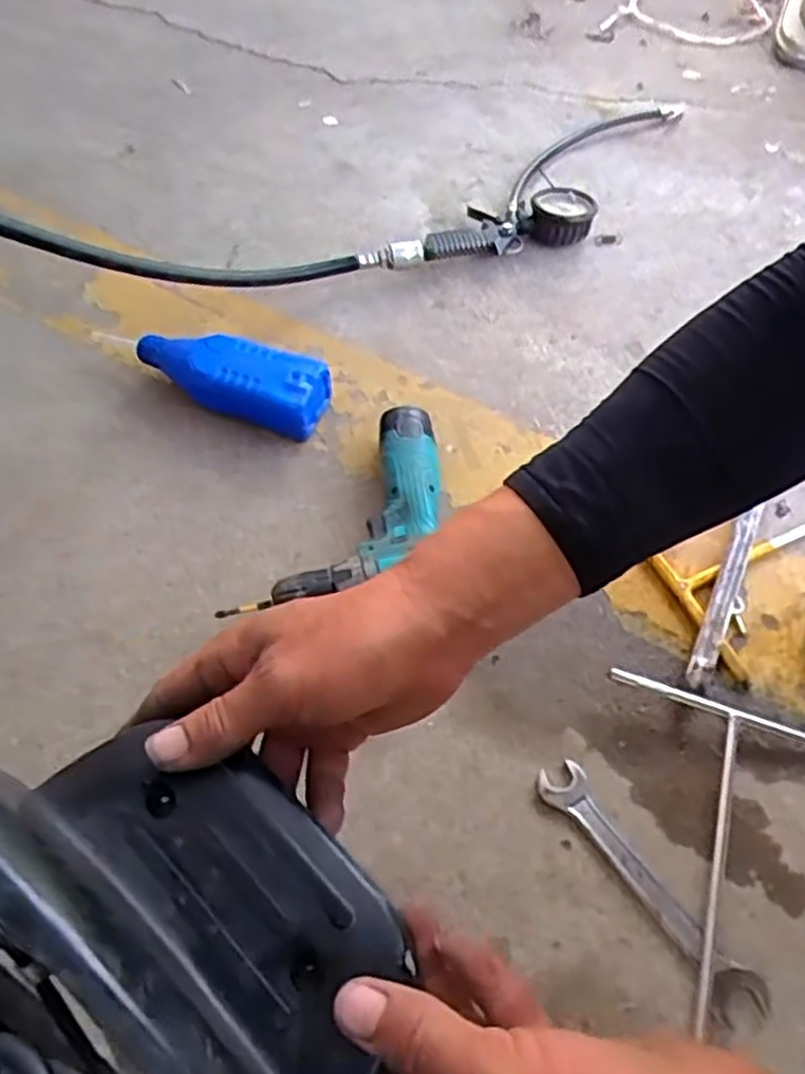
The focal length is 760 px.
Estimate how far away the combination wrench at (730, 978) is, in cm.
52.3
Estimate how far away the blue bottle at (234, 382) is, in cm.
72.7
